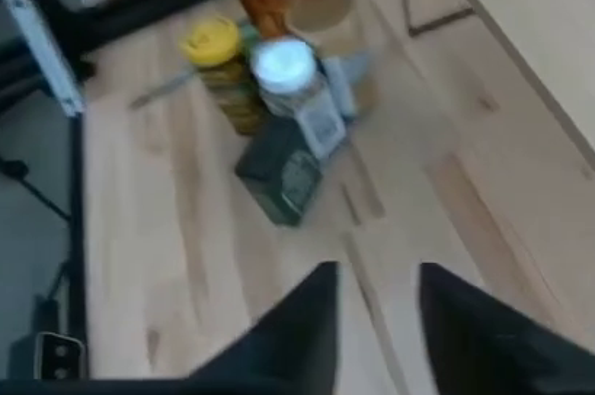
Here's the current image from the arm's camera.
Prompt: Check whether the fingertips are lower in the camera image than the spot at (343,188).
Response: Yes.

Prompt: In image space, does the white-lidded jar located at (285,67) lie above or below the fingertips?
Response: Above.

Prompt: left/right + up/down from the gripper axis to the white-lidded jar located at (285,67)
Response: Left: 1.9 in, up: 1.0 in.

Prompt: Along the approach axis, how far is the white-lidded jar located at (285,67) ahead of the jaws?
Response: 10.5 in.

